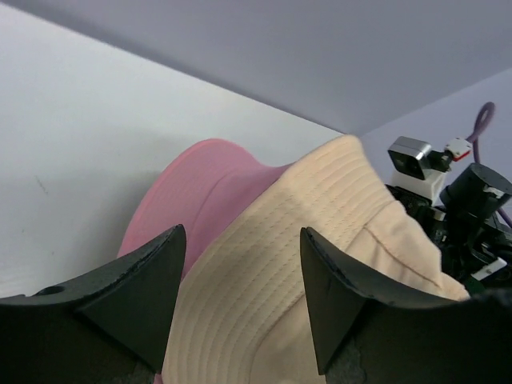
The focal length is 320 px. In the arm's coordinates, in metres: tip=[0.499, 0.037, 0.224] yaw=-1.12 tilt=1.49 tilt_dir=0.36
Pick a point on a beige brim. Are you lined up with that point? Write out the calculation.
Beige brim: at (242, 291)
Where the gripper would land, going straight down: (70, 299)
Error right in the image ≈ 0.031 m
Error up in the image ≈ -0.017 m (as if seen from straight overhead; perspective puts the point's pixel above the landing spot)
Image right, in the arm's axes = (cos(yaw), sin(yaw)) = (cos(-1.12), sin(-1.12)) = (0.436, -0.900)
Image up, in the arm's axes = (-sin(yaw), cos(yaw)) = (0.900, 0.436)
Move = error right × image right + error up × image up = 0.031 × (0.436, -0.900) + (-0.017) × (0.900, 0.436) = (-0.002, -0.035) m
New position = tip + move = (0.499, 0.037) + (-0.002, -0.035) = (0.497, 0.002) m
Distance to move = √((-0.002)² + (-0.035)²) = 0.035 m
Lined up (within 0.02 m)? 0.035 ≥ 0.02, so no
